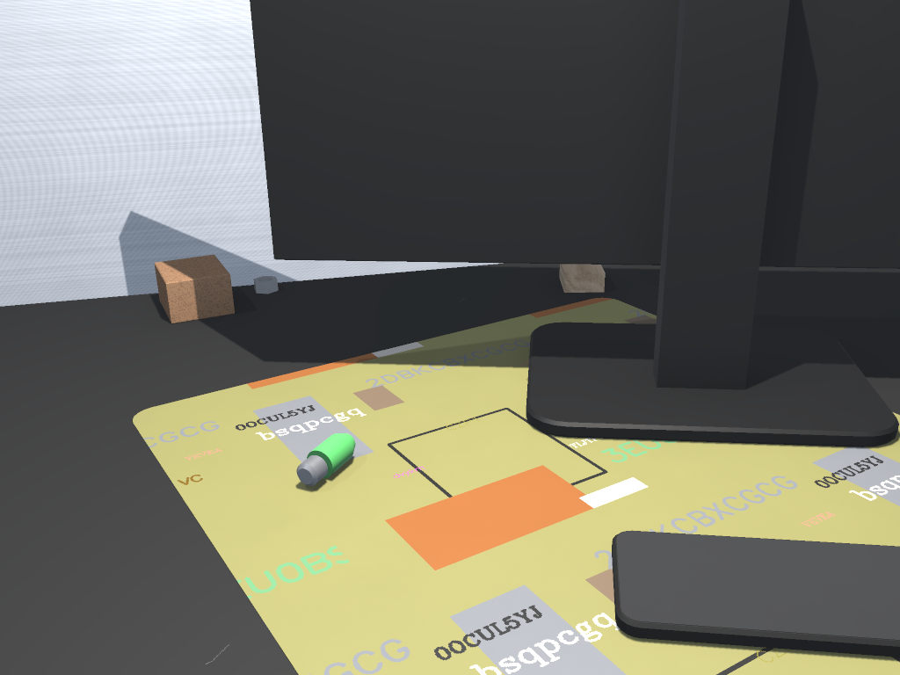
[request] What is the distance between the nut near (265, 285) and the monitor near (607, 182), measured point to point?
[reply] That's roughly 0.351m.
[request] If I'm looking through this camera, how far away is the block near (582, 278)?
[reply] Looks like 0.780m.
[request] I want to know how far the monitor near (607, 182) is from the camera.
[reply] 0.561m from the camera.
[request] What depth does the camera see the nut near (265, 285) at?
[reply] Estimated at 0.793m.
